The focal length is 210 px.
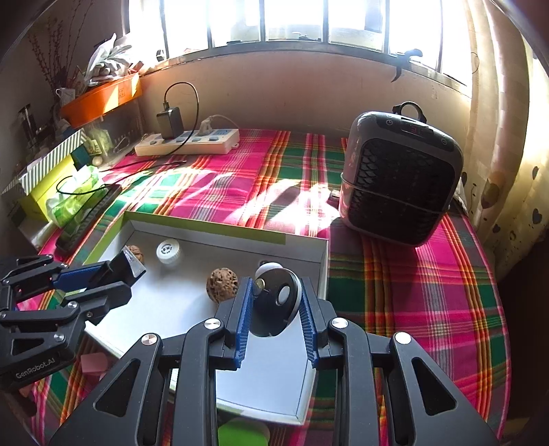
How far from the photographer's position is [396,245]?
0.213 m

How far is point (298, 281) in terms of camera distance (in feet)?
0.345

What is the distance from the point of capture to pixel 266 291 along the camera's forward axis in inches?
4.42

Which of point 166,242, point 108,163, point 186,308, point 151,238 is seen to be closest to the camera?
point 186,308

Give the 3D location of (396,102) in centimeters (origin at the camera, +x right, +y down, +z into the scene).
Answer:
(28.0, -28.9, 35.1)

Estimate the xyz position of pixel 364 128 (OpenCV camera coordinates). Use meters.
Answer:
(0.079, -0.087, 0.154)

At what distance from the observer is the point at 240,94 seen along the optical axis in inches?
17.01

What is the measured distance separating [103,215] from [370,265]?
0.389m

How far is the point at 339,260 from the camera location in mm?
204

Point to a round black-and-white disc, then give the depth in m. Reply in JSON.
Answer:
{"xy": [276, 297], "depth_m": 0.107}

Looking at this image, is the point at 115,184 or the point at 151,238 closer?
the point at 151,238

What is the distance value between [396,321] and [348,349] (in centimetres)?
13.1

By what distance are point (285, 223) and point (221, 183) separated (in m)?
0.121

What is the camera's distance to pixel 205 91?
0.437m

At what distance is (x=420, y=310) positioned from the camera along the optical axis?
158mm

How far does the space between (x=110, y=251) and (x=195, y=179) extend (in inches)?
6.76

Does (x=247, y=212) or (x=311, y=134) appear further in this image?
(x=311, y=134)

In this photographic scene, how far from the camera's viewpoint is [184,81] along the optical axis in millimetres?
421
